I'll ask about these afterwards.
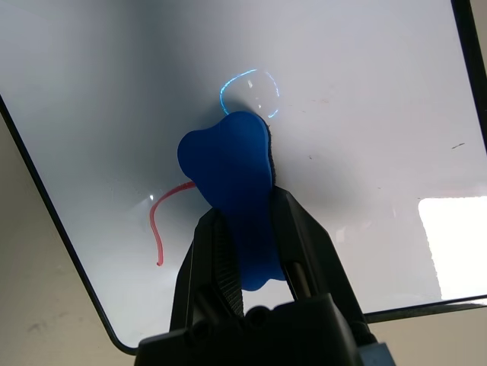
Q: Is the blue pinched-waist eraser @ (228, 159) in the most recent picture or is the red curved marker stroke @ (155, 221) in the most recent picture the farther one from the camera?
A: The red curved marker stroke
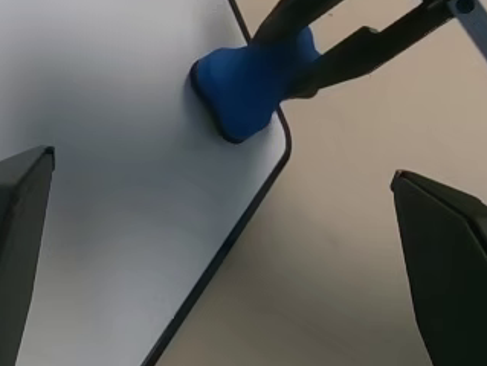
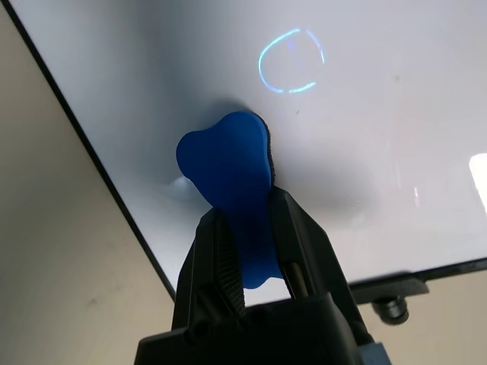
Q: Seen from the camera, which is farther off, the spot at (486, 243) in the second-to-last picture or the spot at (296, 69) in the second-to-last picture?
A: The spot at (296, 69) in the second-to-last picture
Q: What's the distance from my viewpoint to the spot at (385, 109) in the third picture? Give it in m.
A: 0.124m
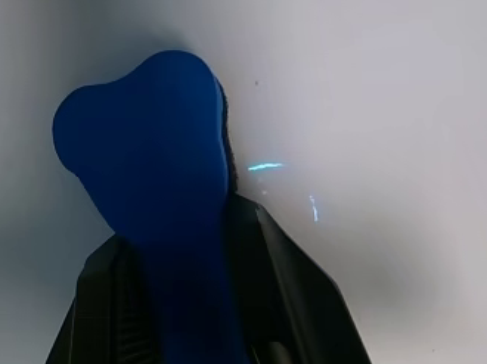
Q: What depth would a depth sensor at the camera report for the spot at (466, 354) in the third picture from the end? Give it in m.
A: 0.103m
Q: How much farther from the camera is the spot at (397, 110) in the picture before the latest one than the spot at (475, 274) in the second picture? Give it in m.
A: 0.021m
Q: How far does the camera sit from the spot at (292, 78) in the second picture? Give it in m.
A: 0.281m
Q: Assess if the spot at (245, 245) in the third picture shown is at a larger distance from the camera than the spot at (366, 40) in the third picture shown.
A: Yes
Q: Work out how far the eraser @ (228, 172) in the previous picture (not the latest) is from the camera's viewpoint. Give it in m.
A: 0.125m
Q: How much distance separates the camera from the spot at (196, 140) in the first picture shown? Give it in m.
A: 0.133m
